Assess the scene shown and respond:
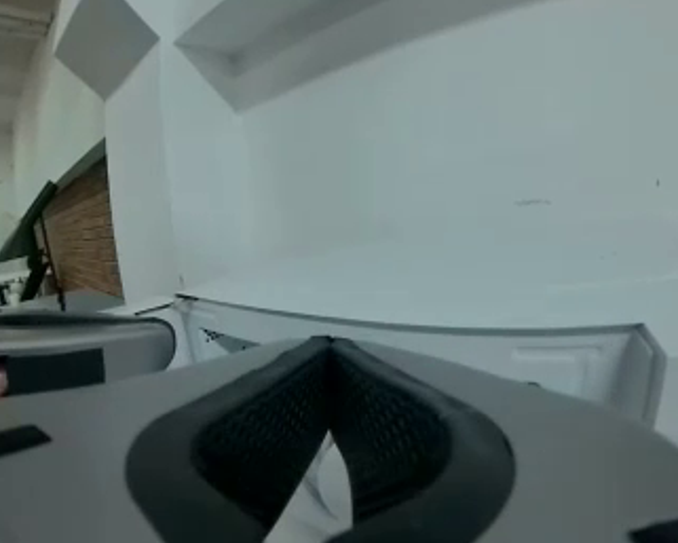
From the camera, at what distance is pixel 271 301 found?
25.6cm

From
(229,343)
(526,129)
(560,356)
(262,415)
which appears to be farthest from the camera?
(526,129)

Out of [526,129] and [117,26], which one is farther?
[117,26]

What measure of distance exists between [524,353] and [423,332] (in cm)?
5.2

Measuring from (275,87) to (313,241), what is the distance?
33.3cm

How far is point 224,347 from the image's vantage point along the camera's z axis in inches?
12.23

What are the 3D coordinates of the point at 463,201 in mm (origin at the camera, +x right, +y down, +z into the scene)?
(188, -98, 453)

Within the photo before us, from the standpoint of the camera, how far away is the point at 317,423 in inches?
4.53

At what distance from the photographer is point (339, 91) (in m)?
0.507

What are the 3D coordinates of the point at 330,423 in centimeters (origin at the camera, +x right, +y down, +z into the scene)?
(-0.3, 5.7, 12.0)

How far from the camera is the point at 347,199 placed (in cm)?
56.2

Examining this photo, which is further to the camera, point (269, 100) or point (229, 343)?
point (269, 100)

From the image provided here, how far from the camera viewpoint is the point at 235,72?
2.076 feet

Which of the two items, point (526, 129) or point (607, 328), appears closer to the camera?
point (607, 328)

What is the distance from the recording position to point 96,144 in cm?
95.6

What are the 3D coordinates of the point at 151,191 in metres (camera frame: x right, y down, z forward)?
(-0.399, -0.151, 0.606)

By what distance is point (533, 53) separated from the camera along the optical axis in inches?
12.95

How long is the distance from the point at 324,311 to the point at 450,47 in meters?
0.433

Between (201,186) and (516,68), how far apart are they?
61.0cm

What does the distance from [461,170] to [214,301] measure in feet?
1.236

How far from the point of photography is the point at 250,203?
2.312 ft

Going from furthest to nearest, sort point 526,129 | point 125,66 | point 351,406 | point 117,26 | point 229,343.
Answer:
point 125,66, point 117,26, point 526,129, point 229,343, point 351,406

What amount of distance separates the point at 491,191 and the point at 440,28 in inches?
10.51
